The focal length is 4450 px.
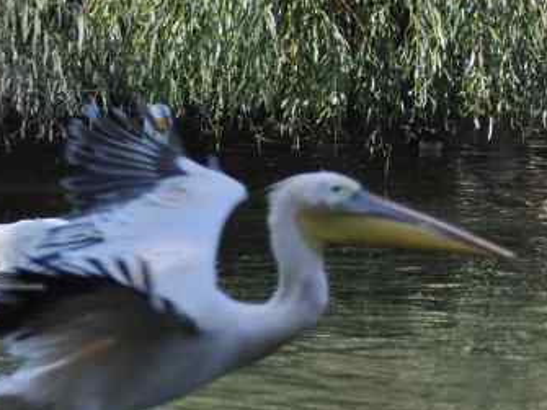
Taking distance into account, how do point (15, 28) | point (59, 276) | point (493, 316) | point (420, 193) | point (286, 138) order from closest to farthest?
point (59, 276), point (493, 316), point (15, 28), point (420, 193), point (286, 138)

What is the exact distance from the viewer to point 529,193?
29870mm

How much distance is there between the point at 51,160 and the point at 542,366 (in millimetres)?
17455

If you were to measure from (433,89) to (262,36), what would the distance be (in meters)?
1.07

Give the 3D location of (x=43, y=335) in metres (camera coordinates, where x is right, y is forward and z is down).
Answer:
(-0.66, 12.78, 0.37)

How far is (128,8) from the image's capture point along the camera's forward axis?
23.7m

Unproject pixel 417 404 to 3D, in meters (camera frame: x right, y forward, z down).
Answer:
(0.49, 15.17, 0.68)

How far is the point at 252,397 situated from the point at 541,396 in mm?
1029

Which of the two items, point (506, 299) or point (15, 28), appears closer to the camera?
point (506, 299)

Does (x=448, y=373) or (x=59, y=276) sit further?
(x=448, y=373)

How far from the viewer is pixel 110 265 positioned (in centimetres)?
1239

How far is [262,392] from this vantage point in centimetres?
1550

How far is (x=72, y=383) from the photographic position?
12985 mm

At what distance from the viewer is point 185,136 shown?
35.8 metres

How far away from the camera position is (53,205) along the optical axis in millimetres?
28433

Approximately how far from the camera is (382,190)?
2996 centimetres

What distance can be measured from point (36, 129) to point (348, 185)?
2398 centimetres

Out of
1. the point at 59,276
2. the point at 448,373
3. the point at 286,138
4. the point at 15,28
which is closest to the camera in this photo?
the point at 59,276

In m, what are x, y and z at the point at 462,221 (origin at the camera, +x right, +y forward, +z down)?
(1.13, 26.57, 0.10)

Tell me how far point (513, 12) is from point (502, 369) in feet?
20.7

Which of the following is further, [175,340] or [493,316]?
[493,316]

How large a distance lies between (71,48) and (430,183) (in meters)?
7.37

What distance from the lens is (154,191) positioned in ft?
44.3
